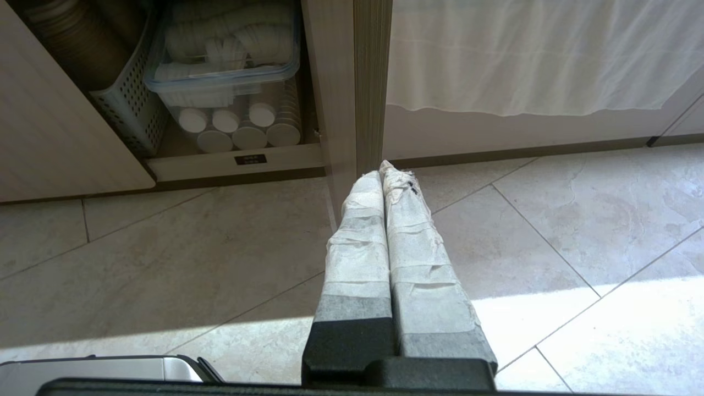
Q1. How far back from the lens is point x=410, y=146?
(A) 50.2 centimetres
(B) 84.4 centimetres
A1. (B)

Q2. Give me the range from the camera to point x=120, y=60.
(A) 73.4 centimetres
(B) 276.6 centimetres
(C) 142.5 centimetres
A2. (A)

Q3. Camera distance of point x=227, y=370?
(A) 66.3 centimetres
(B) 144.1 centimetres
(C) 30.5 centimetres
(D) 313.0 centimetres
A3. (A)

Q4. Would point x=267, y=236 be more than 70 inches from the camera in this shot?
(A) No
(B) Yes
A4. (A)

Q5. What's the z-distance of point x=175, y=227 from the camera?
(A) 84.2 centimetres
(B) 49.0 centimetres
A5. (A)

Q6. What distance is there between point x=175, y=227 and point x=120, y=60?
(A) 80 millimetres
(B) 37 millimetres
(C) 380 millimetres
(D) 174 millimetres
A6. (C)

